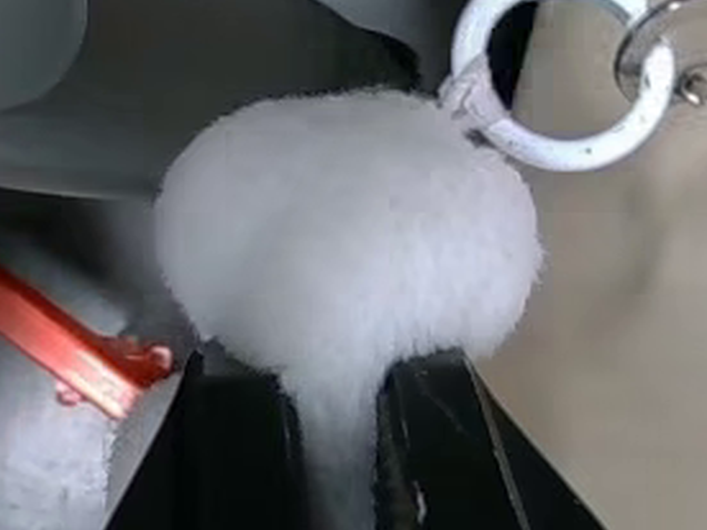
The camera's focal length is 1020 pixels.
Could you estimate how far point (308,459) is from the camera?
Depth: 0.081 metres.
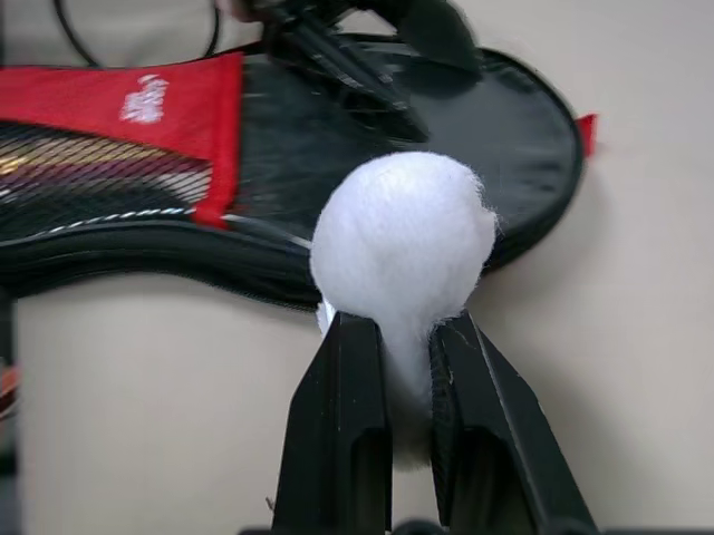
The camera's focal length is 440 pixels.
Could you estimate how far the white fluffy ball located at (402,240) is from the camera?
Depth: 0.074 metres.
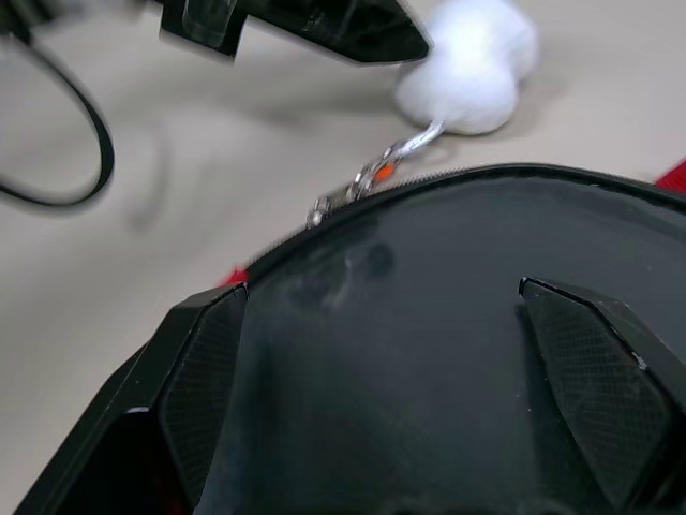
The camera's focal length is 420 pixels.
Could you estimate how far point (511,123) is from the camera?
Depth: 0.177 metres.
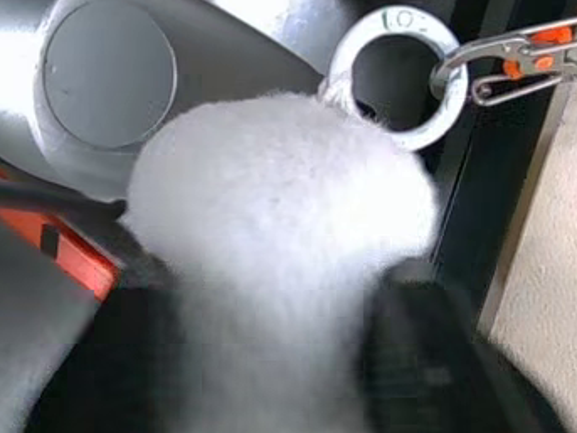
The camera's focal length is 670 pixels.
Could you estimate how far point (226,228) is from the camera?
Depth: 0.084 metres.
